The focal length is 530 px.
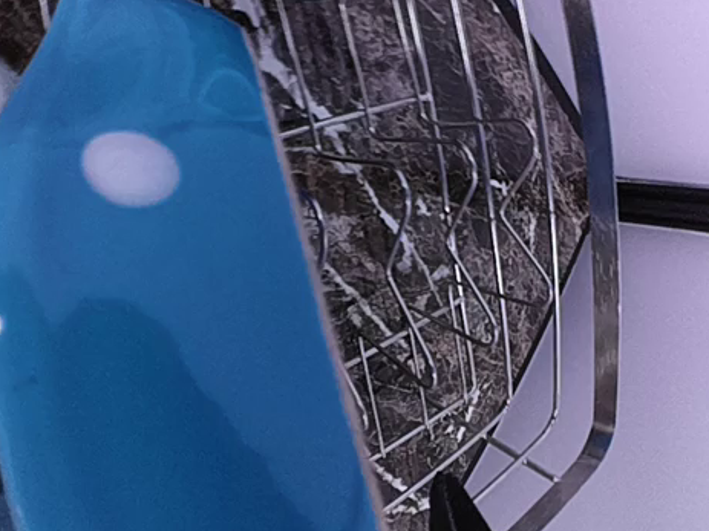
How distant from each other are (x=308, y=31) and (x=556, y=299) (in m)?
0.217

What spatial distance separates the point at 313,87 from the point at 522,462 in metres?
0.339

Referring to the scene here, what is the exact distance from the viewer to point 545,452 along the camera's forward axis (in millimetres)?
403

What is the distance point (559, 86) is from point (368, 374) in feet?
0.841

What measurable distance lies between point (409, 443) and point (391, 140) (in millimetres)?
183

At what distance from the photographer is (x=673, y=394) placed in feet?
1.157

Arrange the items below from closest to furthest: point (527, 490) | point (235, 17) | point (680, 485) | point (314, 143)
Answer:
point (235, 17)
point (314, 143)
point (680, 485)
point (527, 490)

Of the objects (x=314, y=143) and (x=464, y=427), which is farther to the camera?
(x=464, y=427)

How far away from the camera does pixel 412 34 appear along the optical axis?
0.864 feet

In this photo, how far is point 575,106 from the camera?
1.228 ft

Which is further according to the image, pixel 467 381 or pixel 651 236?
pixel 651 236

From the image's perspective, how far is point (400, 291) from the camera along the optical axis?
0.942ft

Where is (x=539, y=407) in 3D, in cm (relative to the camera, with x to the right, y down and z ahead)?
(16.0, 12.6, 42.8)

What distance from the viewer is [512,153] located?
32.8cm

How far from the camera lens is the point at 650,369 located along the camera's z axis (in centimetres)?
37.7

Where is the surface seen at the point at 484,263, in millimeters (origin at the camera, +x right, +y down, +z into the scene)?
(83, -1, 327)

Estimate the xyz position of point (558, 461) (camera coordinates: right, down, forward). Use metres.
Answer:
(0.166, 0.163, 0.390)

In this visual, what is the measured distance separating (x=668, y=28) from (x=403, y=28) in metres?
0.182

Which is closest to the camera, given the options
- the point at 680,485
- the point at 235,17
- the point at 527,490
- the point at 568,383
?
the point at 235,17

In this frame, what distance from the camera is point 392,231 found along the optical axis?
277 millimetres

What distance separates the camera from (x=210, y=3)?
0.648 feet

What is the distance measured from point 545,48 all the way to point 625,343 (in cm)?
25.2

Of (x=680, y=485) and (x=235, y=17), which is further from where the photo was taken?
(x=680, y=485)
